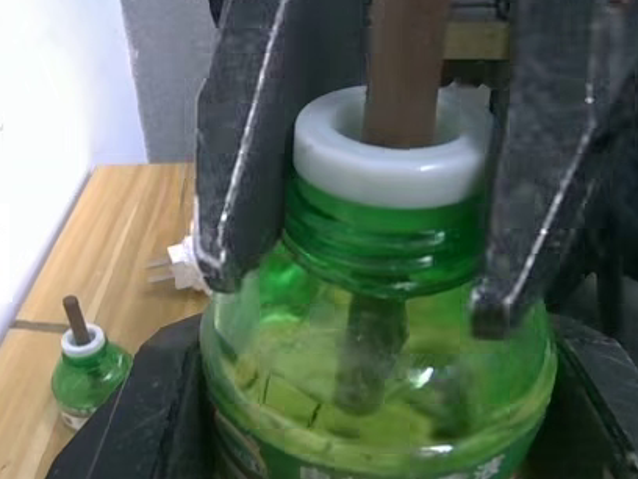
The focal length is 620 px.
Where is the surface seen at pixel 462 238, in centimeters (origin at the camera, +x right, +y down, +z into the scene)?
(1.4, 0.0, 6.2)

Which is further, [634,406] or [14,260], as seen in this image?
[14,260]

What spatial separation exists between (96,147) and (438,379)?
1.881ft

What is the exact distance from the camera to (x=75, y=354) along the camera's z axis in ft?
0.969

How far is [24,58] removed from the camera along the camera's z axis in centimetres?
43.5

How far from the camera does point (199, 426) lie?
7.2 cm

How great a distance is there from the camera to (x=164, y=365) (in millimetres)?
72

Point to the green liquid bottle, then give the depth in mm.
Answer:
(376, 395), 62 mm

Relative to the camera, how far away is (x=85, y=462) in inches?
2.38

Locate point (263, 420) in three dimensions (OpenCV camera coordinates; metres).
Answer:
(-0.006, 0.019, 0.064)

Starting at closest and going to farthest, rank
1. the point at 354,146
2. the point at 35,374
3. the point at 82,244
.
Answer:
the point at 354,146 < the point at 35,374 < the point at 82,244

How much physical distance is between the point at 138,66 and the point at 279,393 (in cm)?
71.1

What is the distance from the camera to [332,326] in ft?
0.210

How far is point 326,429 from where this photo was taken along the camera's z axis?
0.201 ft

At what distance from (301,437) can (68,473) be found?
0.023 metres

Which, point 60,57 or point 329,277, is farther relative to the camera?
point 60,57

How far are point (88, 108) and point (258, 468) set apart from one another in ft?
1.818

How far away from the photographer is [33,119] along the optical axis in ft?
1.459
